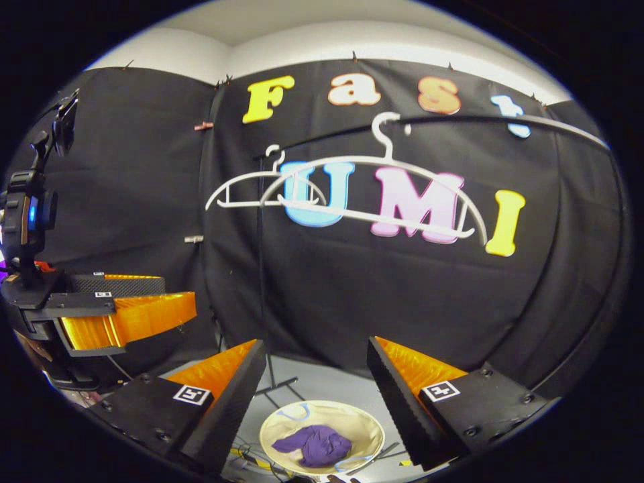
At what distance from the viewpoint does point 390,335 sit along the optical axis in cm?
86.3

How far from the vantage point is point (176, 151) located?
802mm

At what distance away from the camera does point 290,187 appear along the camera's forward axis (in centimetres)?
87.9

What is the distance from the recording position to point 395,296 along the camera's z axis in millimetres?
829

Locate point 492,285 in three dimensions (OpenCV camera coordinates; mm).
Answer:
(723, 202, 682)

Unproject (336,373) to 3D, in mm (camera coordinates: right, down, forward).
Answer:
(89, 824, 982)

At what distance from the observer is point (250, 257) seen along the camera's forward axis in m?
1.01

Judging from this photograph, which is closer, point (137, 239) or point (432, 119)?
point (432, 119)

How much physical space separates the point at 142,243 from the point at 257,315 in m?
0.74

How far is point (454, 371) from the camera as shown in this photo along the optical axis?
2.99 inches

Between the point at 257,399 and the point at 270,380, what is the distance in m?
0.15

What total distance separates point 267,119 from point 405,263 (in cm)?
93.8

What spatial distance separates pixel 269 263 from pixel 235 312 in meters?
0.42

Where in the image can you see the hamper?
(351, 419)

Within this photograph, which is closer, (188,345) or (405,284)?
(405,284)

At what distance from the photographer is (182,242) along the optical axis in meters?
0.92

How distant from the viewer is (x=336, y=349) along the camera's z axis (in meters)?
0.96
